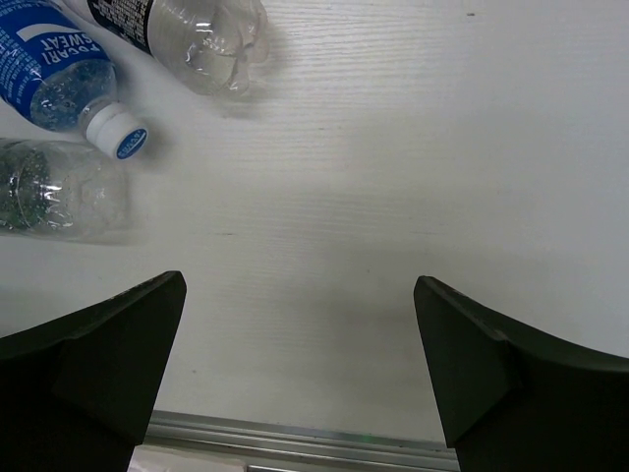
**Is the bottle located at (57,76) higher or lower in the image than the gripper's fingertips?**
higher

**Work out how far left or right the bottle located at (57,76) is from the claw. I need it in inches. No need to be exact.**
left by 5

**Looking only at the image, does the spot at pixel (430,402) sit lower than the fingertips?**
yes

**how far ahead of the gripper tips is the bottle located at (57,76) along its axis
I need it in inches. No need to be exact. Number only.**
5

